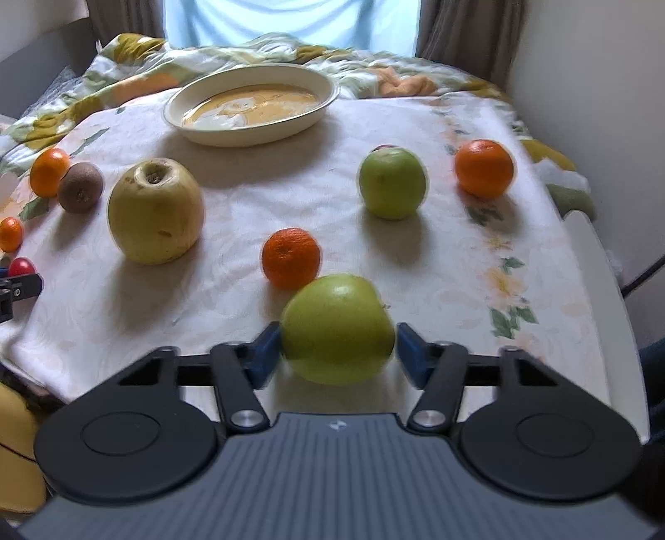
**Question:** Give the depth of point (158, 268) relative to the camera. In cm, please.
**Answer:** 18.6 cm

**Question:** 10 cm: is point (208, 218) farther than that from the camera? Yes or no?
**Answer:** Yes

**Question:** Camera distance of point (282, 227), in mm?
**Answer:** 215 mm

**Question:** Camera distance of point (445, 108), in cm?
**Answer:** 36.9 cm

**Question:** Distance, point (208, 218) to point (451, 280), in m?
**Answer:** 0.179 m

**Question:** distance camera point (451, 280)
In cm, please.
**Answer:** 19.4 cm

